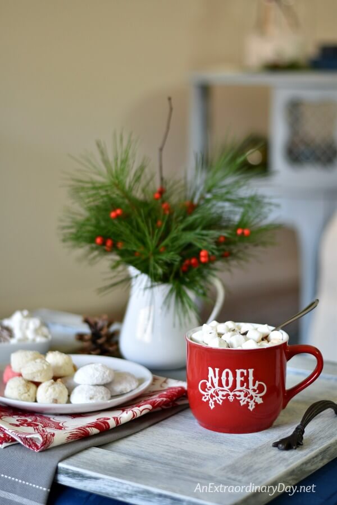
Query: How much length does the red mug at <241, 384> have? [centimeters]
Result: 13.5 cm, roughly.
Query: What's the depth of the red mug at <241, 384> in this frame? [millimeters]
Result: Roughly 1074 mm from the viewpoint.
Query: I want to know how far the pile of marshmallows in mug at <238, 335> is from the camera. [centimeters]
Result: The depth is 109.1 cm.
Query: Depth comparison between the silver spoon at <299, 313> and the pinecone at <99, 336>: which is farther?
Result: The pinecone is the farther one.
